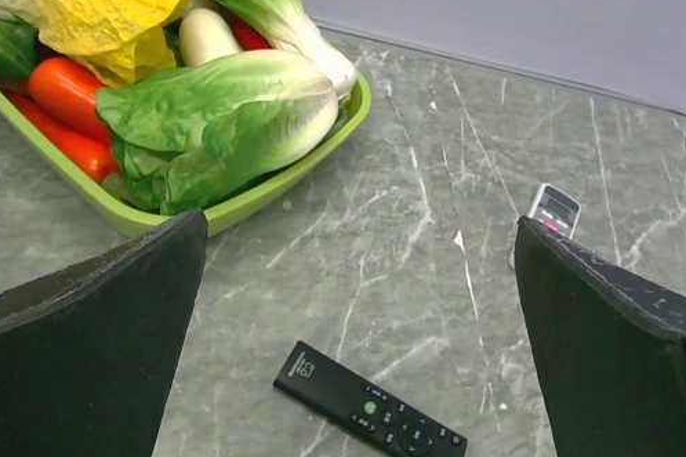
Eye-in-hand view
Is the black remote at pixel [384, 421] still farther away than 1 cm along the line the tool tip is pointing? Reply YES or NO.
YES
